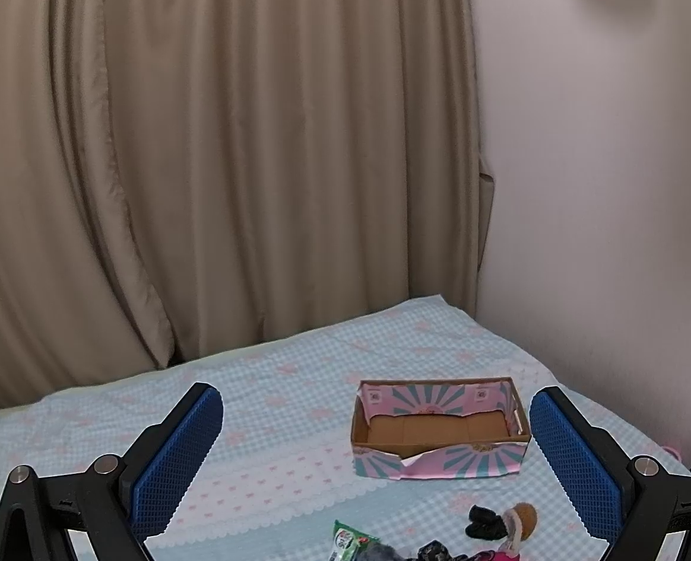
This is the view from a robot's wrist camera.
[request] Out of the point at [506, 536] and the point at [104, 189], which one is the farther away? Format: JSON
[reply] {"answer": "point at [104, 189]"}
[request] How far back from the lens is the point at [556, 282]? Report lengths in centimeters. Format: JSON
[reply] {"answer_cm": 89.5}
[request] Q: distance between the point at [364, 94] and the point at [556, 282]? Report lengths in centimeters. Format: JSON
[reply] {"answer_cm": 75.2}
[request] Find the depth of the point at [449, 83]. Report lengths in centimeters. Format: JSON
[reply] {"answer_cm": 100.0}
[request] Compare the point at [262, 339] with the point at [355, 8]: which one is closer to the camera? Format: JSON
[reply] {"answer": "point at [355, 8]"}
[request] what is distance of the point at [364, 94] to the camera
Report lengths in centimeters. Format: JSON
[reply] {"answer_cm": 93.7}
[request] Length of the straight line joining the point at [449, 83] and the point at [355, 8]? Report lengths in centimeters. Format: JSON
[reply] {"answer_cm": 38.2}
